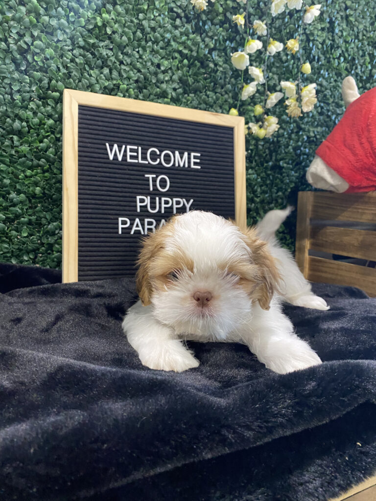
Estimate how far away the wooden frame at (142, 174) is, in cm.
51.1
